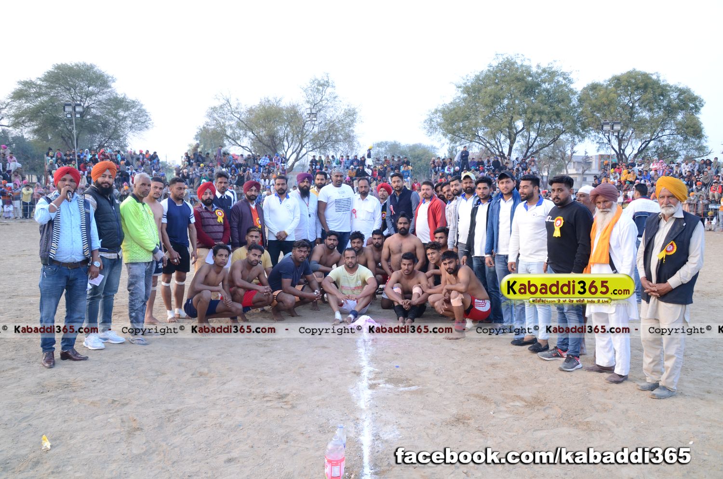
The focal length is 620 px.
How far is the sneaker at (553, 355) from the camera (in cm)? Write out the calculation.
Opposite edges: (537, 355), (566, 352)
Physical size across the view ≈ 27.7 cm
Size in pixels = √((566 − 537)² + (355 − 352)²) = 29 px
Distance from the camera = focal length × physical size / size in pixels = 620 × 27.7 / 29 = 592.2 cm
